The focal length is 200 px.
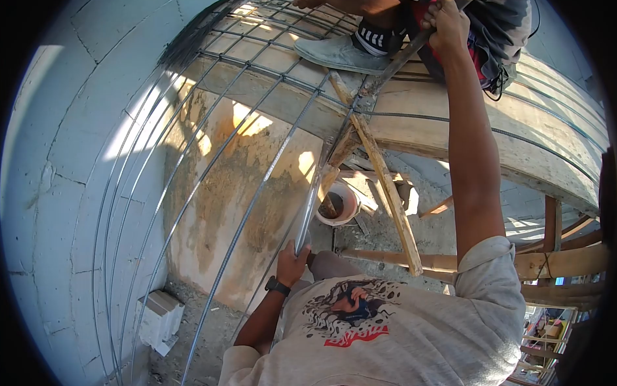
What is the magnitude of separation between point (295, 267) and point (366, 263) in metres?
1.104

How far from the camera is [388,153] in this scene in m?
1.641

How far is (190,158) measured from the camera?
737mm

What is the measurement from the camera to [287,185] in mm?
747

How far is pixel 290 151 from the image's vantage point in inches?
27.14

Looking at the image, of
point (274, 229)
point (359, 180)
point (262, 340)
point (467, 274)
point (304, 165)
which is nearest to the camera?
point (467, 274)

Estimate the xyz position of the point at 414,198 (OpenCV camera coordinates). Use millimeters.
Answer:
(825, 39, 1414)

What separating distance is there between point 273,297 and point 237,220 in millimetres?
458

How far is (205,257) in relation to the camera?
990 mm

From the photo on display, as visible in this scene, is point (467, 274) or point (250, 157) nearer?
point (467, 274)

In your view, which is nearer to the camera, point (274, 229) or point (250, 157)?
point (250, 157)

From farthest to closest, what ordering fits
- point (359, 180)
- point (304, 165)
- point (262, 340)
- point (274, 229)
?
point (359, 180), point (274, 229), point (304, 165), point (262, 340)

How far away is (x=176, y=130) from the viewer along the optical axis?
26.98 inches

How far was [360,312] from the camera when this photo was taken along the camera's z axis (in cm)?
29.6

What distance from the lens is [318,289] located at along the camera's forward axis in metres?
0.489

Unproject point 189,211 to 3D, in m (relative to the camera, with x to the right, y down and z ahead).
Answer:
(-0.570, 0.084, 0.844)

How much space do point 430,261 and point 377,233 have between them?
3.095 ft

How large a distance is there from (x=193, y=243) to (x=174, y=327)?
0.820m

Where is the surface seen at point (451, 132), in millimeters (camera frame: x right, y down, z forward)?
(236, -102, 259)

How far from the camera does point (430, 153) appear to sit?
43.0 cm

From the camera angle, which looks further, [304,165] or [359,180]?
[359,180]

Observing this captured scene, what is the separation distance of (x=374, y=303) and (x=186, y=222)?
0.949 meters

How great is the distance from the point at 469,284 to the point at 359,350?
0.164 meters
